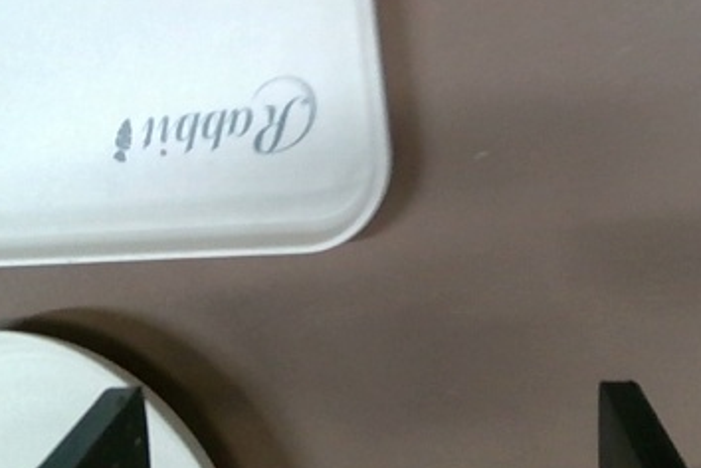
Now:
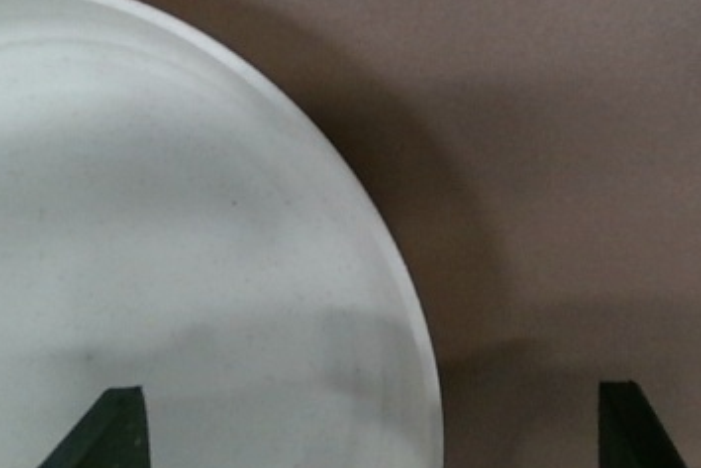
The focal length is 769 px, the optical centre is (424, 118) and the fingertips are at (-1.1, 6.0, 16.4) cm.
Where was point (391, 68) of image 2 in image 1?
[231, 370]
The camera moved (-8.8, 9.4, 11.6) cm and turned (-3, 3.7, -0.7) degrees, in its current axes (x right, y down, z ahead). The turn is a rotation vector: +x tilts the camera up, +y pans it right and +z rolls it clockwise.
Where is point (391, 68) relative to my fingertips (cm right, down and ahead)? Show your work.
Same point in image 1: (231, 370)
Lens distortion: small
Without the rotation = (231, 370) rotated by (3, -3.7, 0.7) degrees = (178, 328)
Disparity in y = 328 - 68 = 260 px
Pixels from centre = 328 - 118 = 210 px
Depth = (focal length * move down - pixels from centre * move ahead) / disparity = (769 * 9.4 - 210 * 11.6) / 260 = (7228.6 - 2436) / 260 = 4792.6 / 260 = 18.4 cm
Right of the camera = (x - centre x) * depth / focal length = (391 - 424) * 18.4 / 769 = -0.8 cm
Down from the camera = (y - centre y) * depth / focal length = (68 - 118) * 18.4 / 769 = -1.2 cm
Offset = (right, down, depth) - fingertips = (-0.8, -1.2, 18.4) - (-1.1, 6.0, 16.4) = (0.3, -7.2, 2.0) cm
Between the fingers? no
